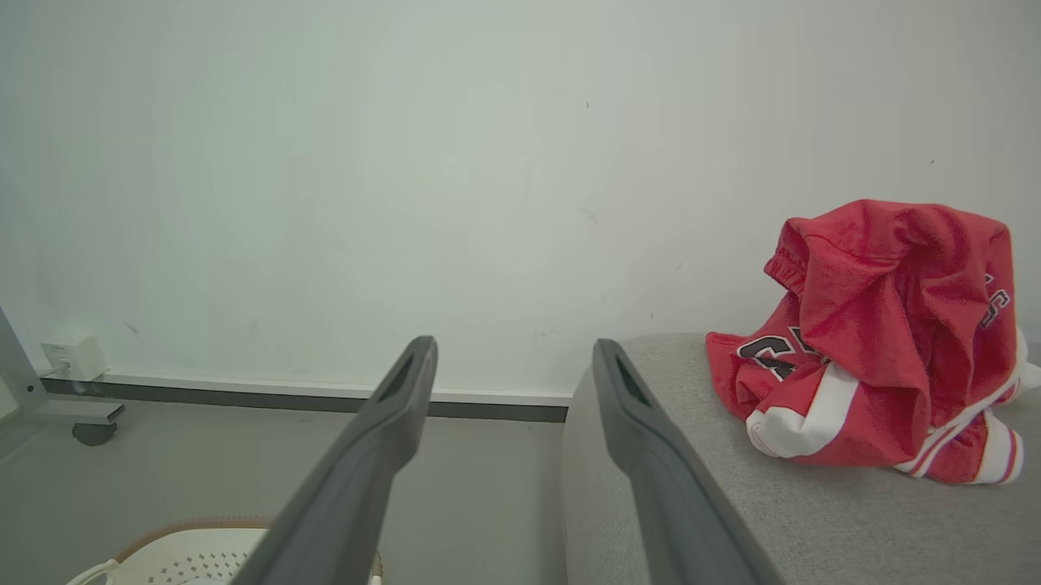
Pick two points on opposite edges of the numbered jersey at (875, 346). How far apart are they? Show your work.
Real span ≈ 16.0 cm
Edges: (859, 465), (895, 203)
Span in the image = √((895 - 859)² + (465 - 203)²) = 264 px
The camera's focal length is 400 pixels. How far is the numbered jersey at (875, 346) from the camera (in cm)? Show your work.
Depth = focal length × real span / span in the image = 400 × 16.0 / 264 = 24.2 cm
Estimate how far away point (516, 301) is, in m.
0.730
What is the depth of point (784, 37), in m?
0.526
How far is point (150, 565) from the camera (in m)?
0.426
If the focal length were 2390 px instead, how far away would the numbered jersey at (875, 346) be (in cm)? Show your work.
Depth = focal length × real span / span in the image = 2390 × 16.0 / 264 = 144.8 cm
